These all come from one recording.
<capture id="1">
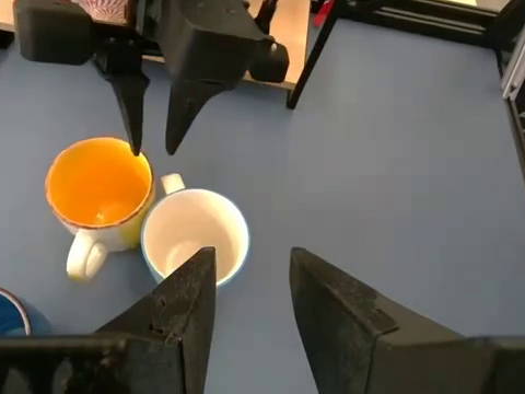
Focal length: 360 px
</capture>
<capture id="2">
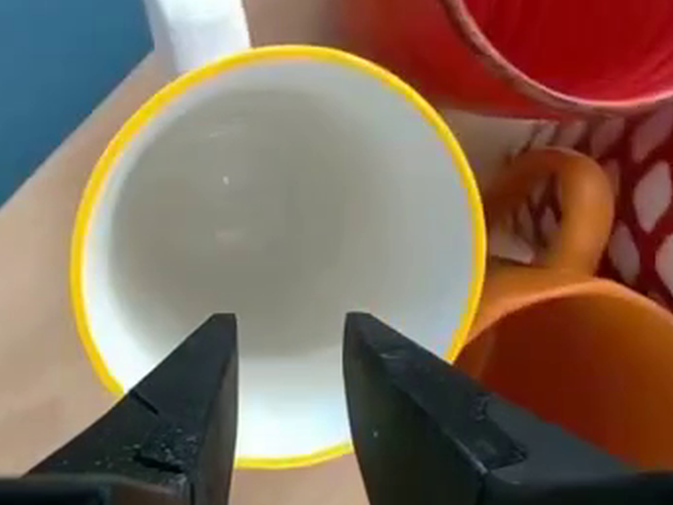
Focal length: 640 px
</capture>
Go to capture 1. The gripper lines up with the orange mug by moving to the left.
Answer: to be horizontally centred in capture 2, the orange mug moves left.
